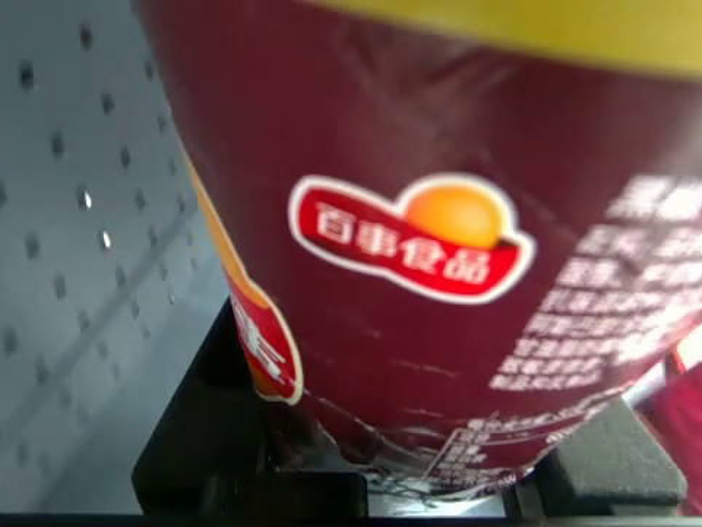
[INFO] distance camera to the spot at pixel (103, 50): 7 inches
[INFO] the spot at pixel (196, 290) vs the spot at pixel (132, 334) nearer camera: the spot at pixel (132, 334)
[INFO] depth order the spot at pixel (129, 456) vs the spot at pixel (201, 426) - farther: the spot at pixel (129, 456)
